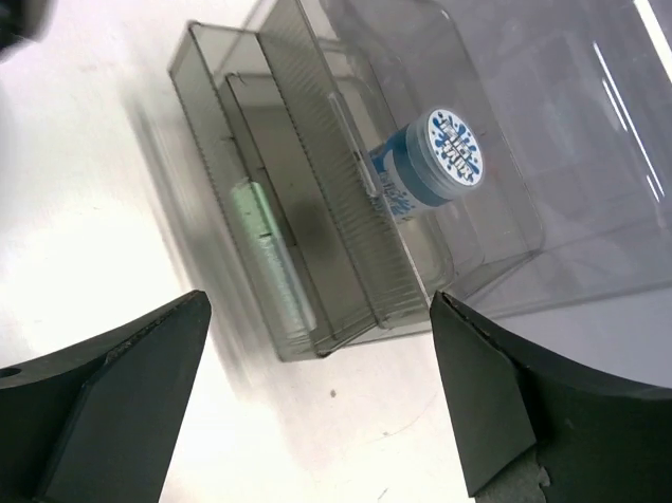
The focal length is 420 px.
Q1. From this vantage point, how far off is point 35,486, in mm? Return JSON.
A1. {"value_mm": 69}

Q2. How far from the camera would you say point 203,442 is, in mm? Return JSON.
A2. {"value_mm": 302}

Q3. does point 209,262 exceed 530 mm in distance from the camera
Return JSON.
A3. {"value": false}

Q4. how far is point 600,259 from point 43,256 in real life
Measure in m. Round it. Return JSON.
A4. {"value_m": 0.48}

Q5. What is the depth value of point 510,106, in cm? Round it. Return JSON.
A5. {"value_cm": 43}

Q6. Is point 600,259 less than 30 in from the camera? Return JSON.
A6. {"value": true}

